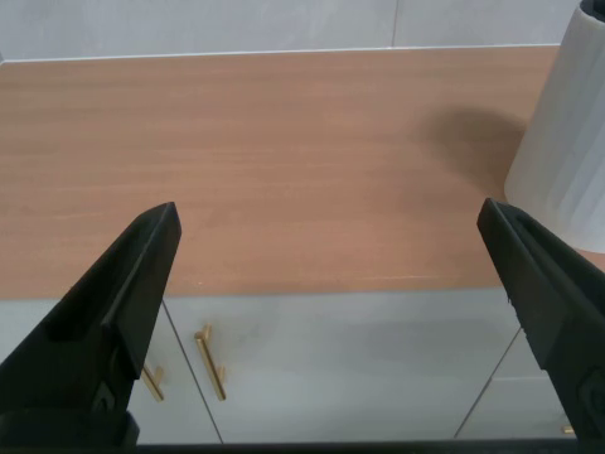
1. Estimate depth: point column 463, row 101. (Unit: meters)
Maybe 0.679 meters.
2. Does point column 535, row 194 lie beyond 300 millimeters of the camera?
Yes.
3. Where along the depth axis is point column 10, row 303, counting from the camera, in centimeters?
That's 38.7 centimeters.
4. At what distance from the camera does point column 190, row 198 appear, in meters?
I'd say 0.480 meters.
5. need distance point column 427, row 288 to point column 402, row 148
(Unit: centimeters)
Somewhere around 24.2 centimeters.
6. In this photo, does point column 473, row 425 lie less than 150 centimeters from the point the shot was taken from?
Yes.
